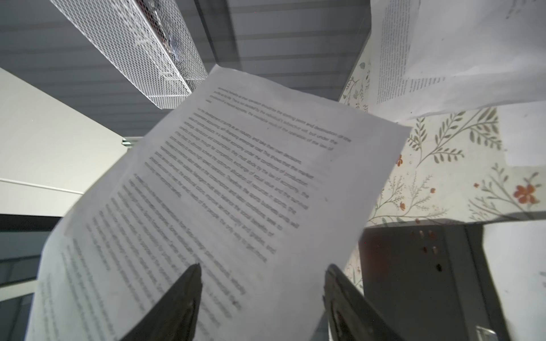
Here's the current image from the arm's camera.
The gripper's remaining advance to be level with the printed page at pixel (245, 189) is 2 in.
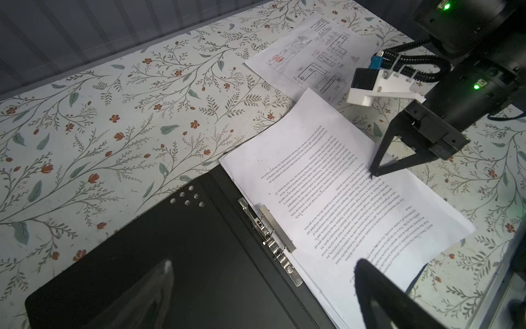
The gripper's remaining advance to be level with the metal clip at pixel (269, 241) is 5 in.
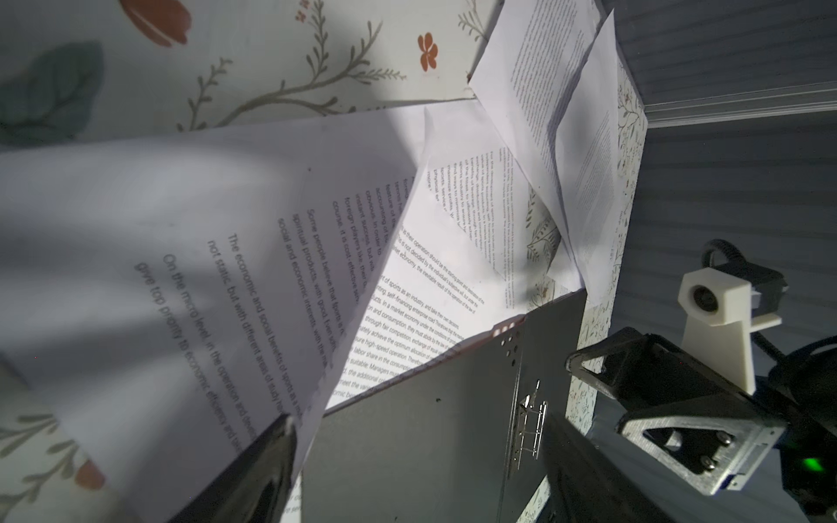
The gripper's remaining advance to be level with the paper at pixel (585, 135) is 13 in.
